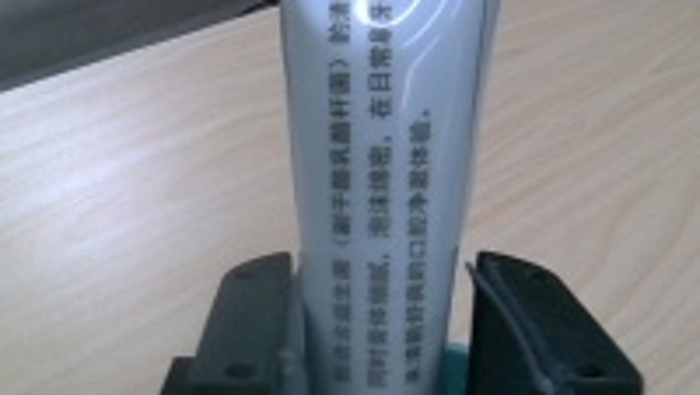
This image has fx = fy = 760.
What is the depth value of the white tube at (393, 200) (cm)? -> 8.2 cm from the camera.
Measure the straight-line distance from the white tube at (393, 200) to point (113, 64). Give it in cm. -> It's about 33.3 cm.
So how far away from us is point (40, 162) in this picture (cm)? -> Its depth is about 31.7 cm.
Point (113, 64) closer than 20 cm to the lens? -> no
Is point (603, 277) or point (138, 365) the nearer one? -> It's point (138, 365).
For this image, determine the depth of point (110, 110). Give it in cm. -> That's 35.2 cm.
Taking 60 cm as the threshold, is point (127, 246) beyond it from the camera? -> no
